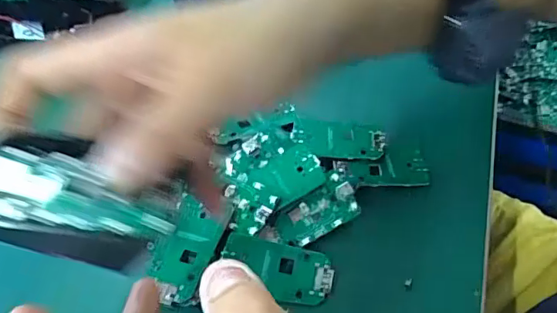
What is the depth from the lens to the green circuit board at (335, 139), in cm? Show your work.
Edges: (295, 135), (386, 146)
Physical span across the view ~ 6.1 cm
Span in the image = sqrt((386 - 295)**2 + (146 - 135)**2) = 92 px
Focal length ~ 470 px
Depth = focal length * physical span / span in the image = 470 * 6.1 / 92 = 31.2 cm
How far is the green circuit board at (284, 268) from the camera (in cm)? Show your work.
Edges: (221, 254), (333, 283)
Physical span across the view ~ 6.5 cm
Span in the image = sqrt((333 - 221)**2 + (283 - 254)**2) = 116 px
Depth = focal length * physical span / span in the image = 470 * 6.5 / 116 = 26.3 cm
